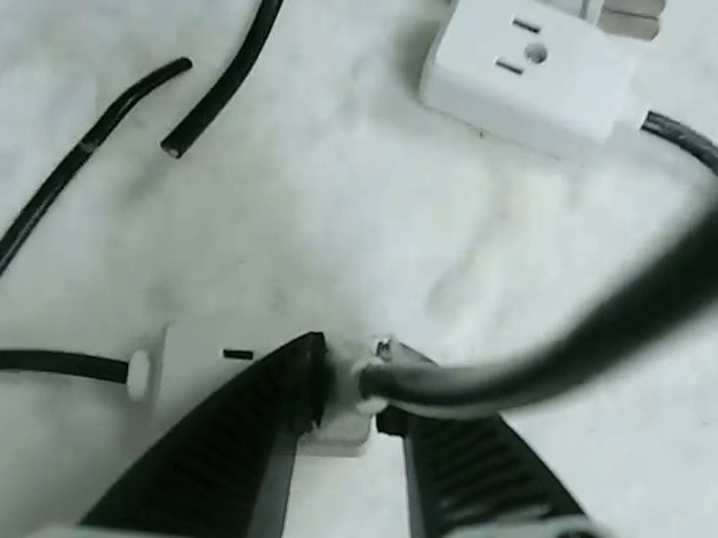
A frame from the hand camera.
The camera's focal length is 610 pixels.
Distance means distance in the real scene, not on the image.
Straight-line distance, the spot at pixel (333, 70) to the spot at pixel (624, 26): 8.1 centimetres.
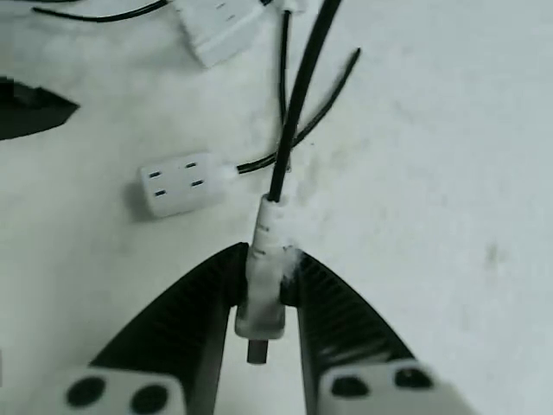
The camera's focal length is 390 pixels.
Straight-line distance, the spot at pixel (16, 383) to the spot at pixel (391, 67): 29.5 centimetres.
